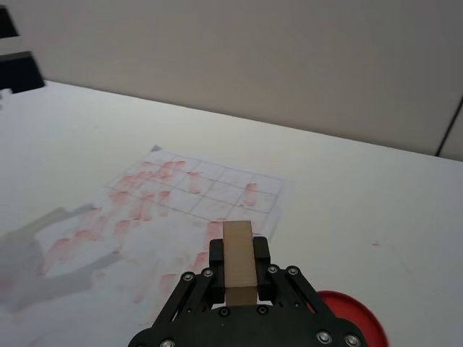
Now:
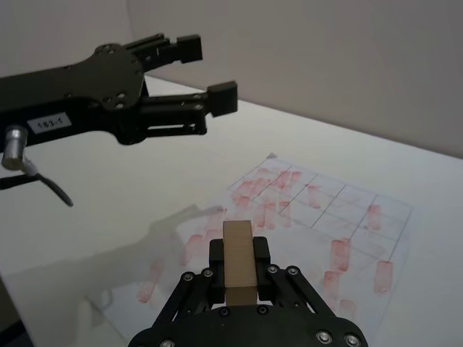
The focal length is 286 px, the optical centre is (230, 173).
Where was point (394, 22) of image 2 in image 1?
[256, 12]
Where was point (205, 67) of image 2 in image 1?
[88, 63]
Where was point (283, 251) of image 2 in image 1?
[158, 240]
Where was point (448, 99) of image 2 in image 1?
[310, 82]
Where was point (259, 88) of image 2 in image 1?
[146, 82]
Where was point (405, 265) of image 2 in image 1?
[274, 234]
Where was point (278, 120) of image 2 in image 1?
[166, 113]
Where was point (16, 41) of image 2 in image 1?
out of view
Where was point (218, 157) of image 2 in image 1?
[98, 155]
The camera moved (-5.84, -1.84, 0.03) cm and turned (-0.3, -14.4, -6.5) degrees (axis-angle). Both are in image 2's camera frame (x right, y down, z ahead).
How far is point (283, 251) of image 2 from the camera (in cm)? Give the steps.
In image 1: (158, 240)
Lens distortion: small
Corrected for the turn = (158, 240) rotated by (0.3, 14.4, 6.5) degrees = (225, 232)
Parallax in x = 225 − 283 = -58 px
Pixels from centre = 225 − 230 = -5 px
Depth = (focal length × move right − pixels from centre × move ahead) ÷ parallax = (286 × (-5.84) − (-5) × 0.03) ÷ (-58) = (-1670.24 − (-0.15)) ÷ (-58) = -1670.09 ÷ (-58) = 28.8 cm
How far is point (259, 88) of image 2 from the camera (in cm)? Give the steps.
In image 1: (146, 82)
Lens distortion: small
Corrected for the turn = (146, 82) rotated by (0.3, 14.4, 6.5) degrees = (230, 79)
Parallax in x = 230 − 259 = -29 px
Pixels from centre = 230 − 230 = 0 px
Depth = (focal length × move right − pixels from centre × move ahead) ÷ parallax = (286 × (-5.84) − 0 × 0.03) ÷ (-29) = (-1670.24 − 0) ÷ (-29) = -1670.24 ÷ (-29) = 57.6 cm
